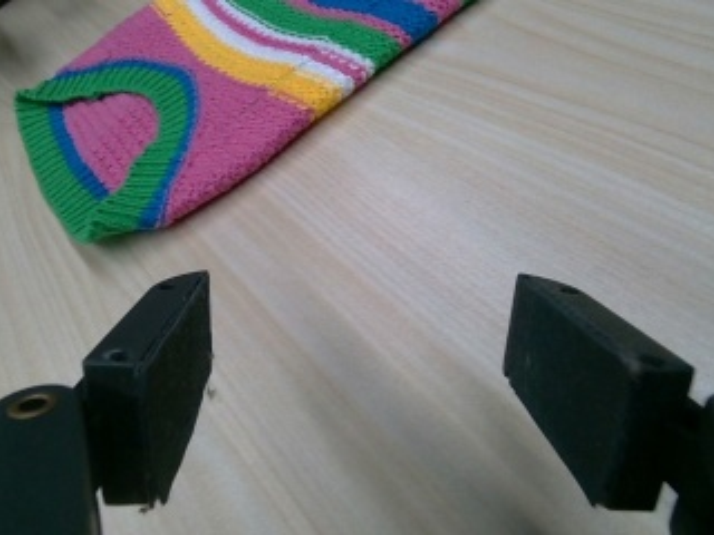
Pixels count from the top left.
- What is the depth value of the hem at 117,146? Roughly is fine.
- 21 cm
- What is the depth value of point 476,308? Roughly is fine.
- 14 cm
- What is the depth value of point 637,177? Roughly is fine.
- 15 cm
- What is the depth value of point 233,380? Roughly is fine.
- 14 cm
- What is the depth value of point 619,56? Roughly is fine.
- 17 cm
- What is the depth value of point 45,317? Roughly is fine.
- 17 cm
